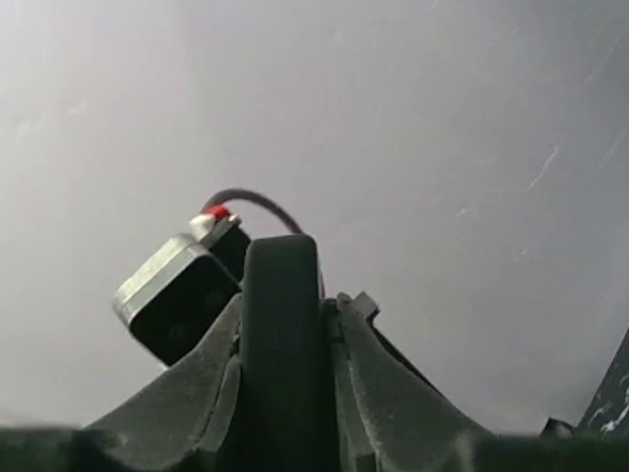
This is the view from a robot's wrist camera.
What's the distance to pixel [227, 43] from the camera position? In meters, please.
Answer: 0.777
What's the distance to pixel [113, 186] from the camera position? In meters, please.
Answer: 0.810
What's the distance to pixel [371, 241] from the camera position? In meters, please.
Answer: 0.805
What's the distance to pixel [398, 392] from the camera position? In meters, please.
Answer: 0.093
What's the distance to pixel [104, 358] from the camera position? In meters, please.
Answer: 0.847
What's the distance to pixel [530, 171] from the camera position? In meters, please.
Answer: 0.782
